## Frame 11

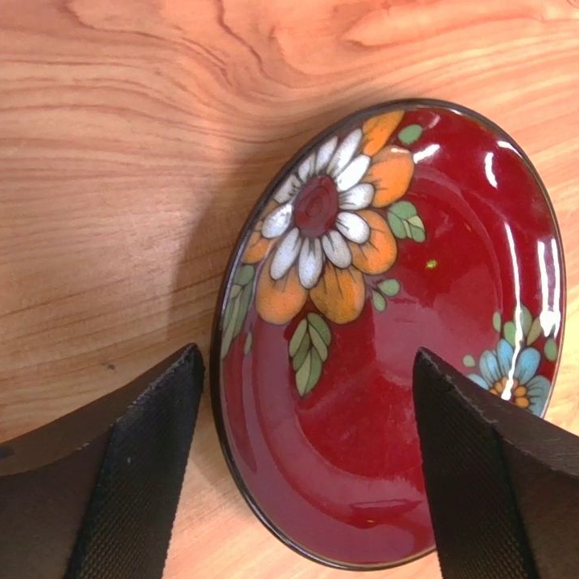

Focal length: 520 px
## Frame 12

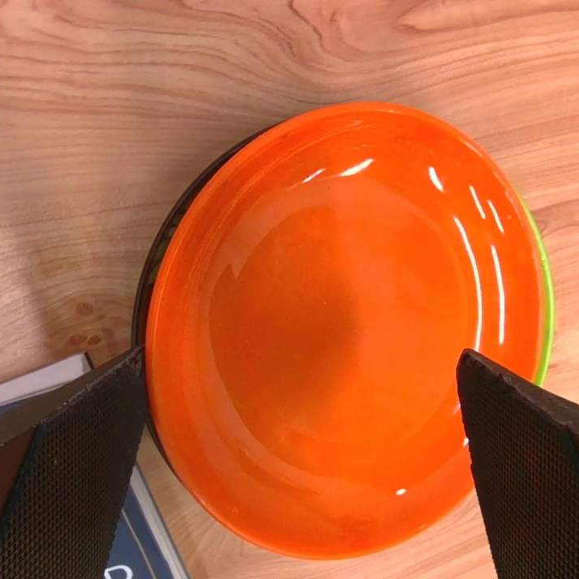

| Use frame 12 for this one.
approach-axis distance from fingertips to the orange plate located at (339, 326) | 31 mm. |
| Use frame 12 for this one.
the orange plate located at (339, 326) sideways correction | Right: 12 mm. |
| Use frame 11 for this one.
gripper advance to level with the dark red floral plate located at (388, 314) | 31 mm. |
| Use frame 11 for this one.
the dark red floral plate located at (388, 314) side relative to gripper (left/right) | Right. |
